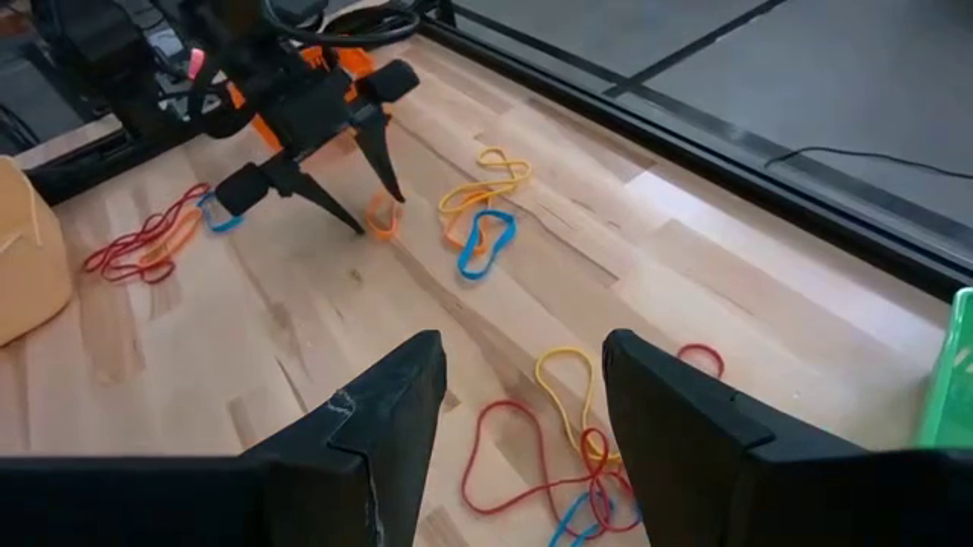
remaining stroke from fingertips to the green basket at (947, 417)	0.092 meters.
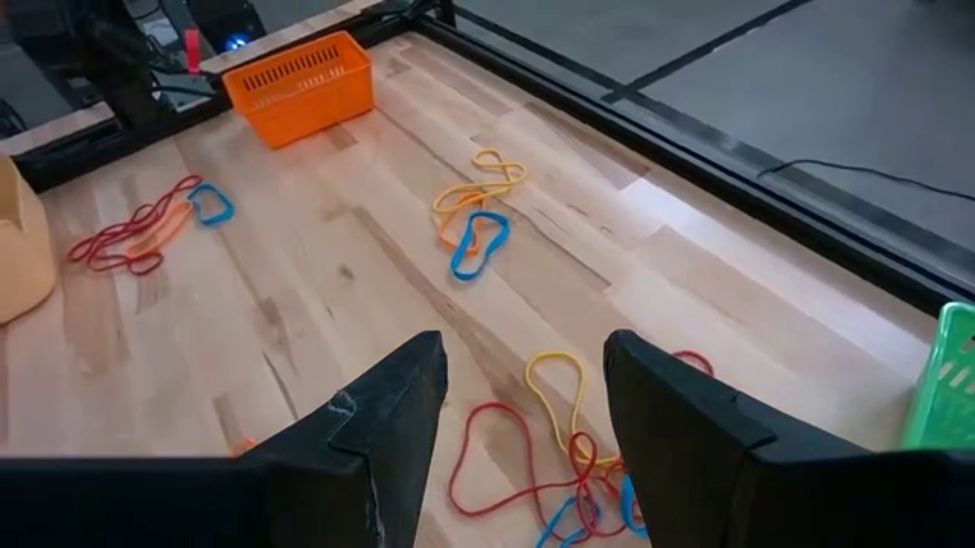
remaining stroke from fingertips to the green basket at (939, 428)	0.121 meters.
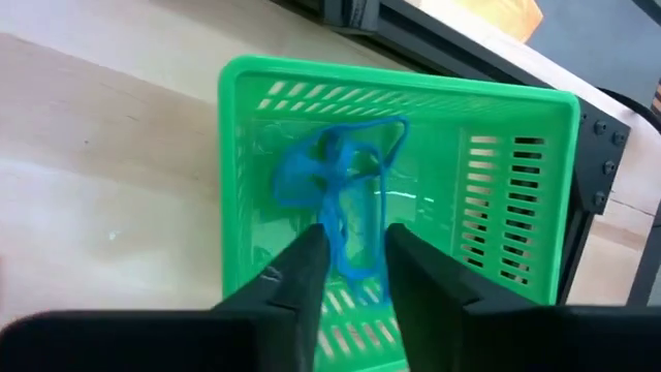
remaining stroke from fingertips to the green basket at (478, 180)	0.083 meters.
